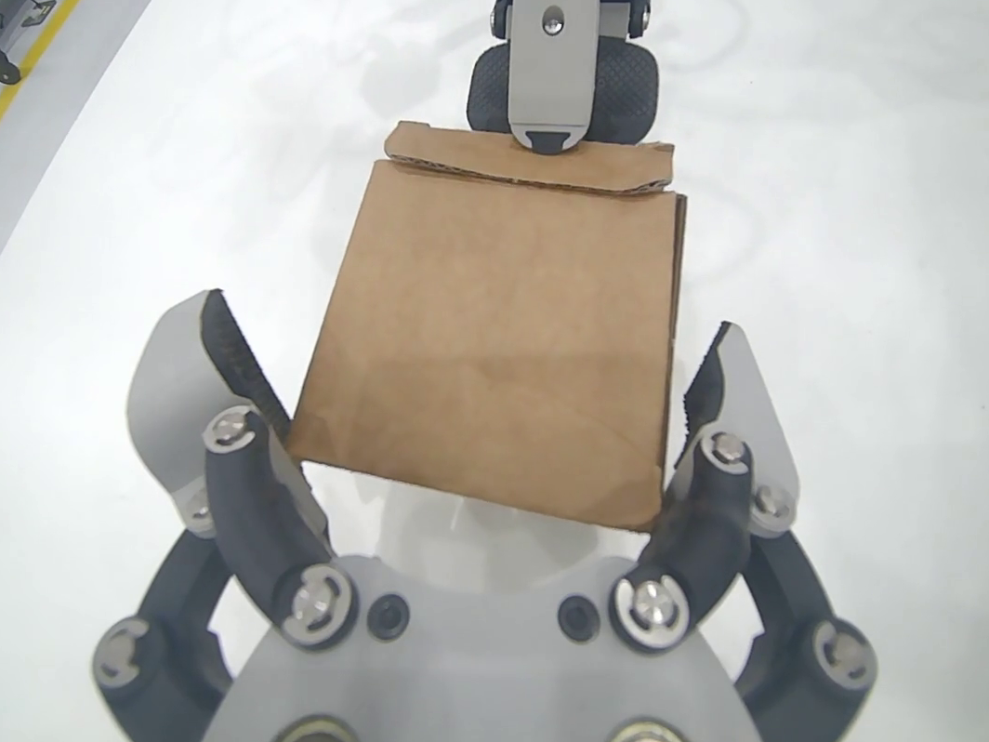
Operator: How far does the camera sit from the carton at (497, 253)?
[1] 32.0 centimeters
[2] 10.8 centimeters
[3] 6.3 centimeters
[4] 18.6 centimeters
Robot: 2
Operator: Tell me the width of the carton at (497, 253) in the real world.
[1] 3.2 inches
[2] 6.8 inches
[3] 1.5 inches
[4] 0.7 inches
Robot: 1
